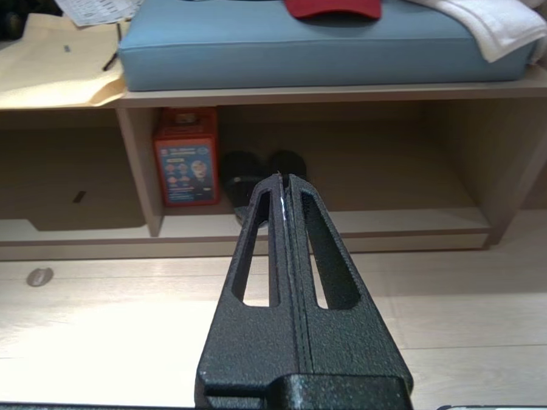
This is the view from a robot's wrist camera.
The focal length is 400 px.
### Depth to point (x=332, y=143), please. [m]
1.204 meters

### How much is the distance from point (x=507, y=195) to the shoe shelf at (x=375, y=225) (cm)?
28.8 centimeters

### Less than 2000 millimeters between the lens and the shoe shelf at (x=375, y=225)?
Yes

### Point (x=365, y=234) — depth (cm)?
94.1 centimeters

